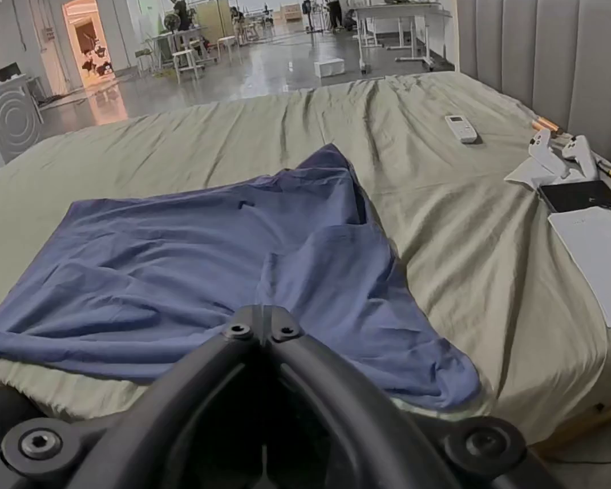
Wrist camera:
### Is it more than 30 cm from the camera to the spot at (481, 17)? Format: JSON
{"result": true}

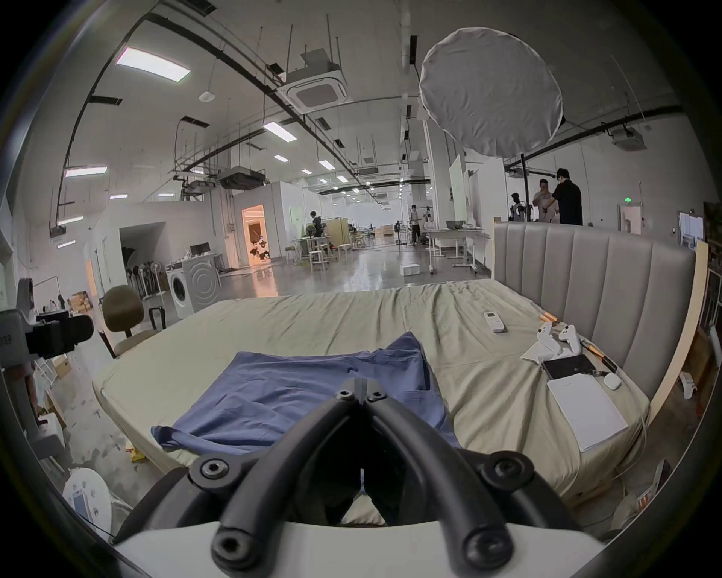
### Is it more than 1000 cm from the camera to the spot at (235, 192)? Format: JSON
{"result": false}

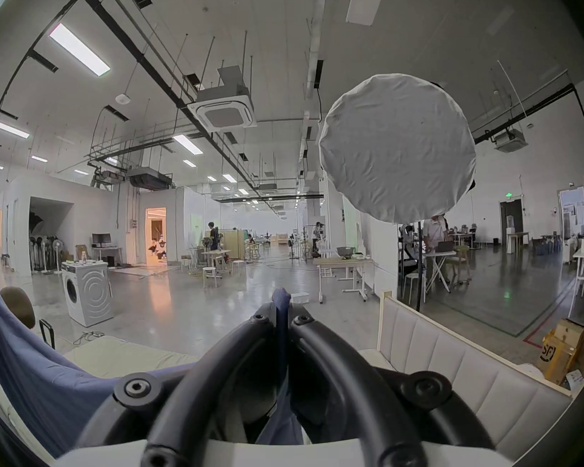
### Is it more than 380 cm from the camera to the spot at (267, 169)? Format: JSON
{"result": true}

